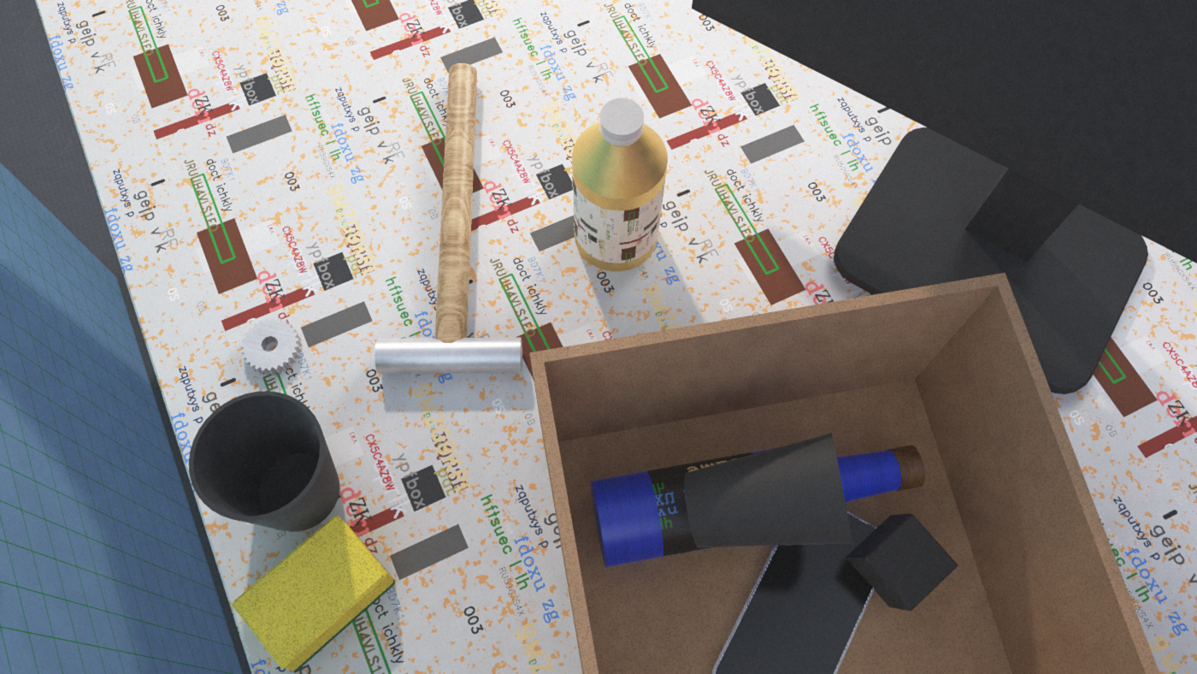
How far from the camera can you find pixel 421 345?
0.740 meters

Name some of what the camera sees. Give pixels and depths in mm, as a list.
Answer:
- hammer (453, 262): 768 mm
- gear (267, 336): 758 mm

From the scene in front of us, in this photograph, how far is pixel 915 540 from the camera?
655mm

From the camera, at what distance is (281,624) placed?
651mm

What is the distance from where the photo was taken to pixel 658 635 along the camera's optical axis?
2.235 feet

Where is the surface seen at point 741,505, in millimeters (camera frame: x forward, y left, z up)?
(596, -88, -103)

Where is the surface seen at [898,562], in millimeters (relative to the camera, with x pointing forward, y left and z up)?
(651, -201, -151)

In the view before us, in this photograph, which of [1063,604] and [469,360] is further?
[469,360]

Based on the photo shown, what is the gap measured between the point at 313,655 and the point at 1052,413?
19.94 inches

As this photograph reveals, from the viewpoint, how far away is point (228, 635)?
1.531 meters

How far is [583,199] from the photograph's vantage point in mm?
713

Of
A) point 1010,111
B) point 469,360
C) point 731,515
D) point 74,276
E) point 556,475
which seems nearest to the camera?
point 556,475

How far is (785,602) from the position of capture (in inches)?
26.88

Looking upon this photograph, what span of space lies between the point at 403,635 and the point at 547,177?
15.21 inches

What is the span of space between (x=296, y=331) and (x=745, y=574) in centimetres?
39.1

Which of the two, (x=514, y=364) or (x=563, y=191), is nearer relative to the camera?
(x=514, y=364)

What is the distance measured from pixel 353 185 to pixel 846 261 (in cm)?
41.6

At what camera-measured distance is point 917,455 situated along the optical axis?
2.243 ft
